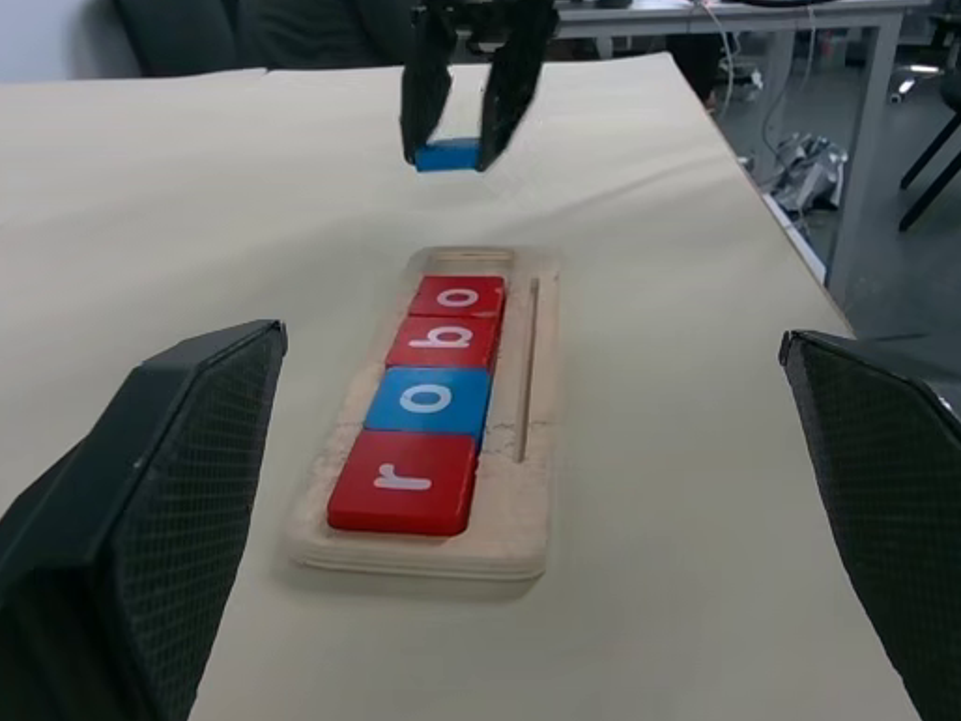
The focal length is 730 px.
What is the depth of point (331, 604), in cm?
16.1
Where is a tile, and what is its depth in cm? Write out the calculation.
Pixel: (404, 482)
Opposite edges: (339, 479), (471, 487)
Apparent span = √((471 − 339)² + (487 − 479)²) = 132 px
Real span ≈ 3.1 cm
Depth = focal length × real span ÷ apparent span = 730 × 3.1 ÷ 132 = 17.1 cm
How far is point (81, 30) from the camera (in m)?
1.031
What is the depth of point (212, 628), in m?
0.074
